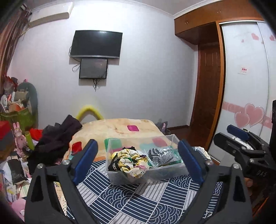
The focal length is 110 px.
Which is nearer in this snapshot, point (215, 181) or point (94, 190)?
point (215, 181)

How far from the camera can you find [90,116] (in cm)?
149.7

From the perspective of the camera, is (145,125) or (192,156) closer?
(192,156)

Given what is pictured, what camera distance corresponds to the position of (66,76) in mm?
1207

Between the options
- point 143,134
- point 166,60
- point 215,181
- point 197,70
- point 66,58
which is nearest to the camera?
point 215,181

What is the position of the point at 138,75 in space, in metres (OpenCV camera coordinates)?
(0.005, -0.570, 1.634)

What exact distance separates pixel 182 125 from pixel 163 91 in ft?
3.354

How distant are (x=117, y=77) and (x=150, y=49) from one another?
2.396ft

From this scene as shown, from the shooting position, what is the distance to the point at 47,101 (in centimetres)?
115.8

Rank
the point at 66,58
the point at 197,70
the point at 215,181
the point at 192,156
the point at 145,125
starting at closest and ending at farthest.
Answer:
the point at 215,181 → the point at 192,156 → the point at 145,125 → the point at 66,58 → the point at 197,70

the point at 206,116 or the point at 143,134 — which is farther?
the point at 206,116

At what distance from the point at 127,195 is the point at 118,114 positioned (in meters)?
1.497

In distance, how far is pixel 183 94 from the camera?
6.916 feet

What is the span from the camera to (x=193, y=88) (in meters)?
2.158

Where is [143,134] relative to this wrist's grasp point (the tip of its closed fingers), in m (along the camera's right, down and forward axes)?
(0.039, 0.144, 0.668)

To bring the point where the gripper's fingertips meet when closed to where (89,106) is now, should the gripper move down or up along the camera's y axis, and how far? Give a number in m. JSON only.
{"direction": "up", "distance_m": 0.100}

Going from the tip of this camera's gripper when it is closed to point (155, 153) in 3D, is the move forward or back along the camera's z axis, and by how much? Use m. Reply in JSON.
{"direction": "forward", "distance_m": 0.158}

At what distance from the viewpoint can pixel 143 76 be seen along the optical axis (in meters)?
1.671

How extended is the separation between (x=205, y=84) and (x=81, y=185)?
237.3 cm

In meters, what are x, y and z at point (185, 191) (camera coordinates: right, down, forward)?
(0.139, 0.241, 0.225)

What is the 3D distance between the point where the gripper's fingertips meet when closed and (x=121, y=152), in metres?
0.148

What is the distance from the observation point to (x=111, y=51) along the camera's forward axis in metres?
1.300

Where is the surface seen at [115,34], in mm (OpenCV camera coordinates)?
(-333, -1132, 1239)

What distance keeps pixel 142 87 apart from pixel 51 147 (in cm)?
151.1

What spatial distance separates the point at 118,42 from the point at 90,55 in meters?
0.447

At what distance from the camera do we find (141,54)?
5.084ft

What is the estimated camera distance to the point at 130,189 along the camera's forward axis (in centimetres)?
24.4
